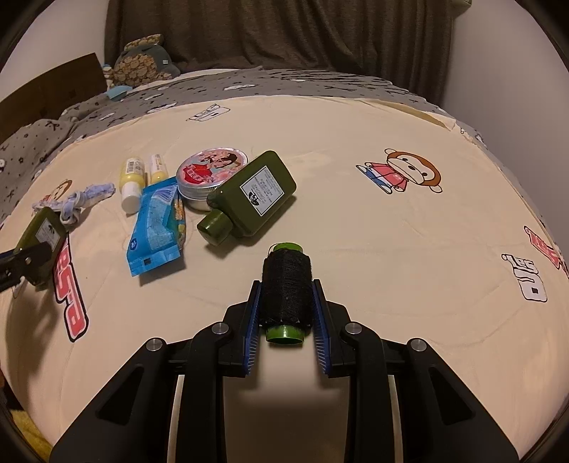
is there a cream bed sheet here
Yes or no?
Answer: Yes.
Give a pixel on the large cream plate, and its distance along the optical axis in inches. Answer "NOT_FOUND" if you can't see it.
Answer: NOT_FOUND
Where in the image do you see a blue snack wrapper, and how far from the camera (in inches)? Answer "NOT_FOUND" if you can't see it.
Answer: (156, 228), 5 inches
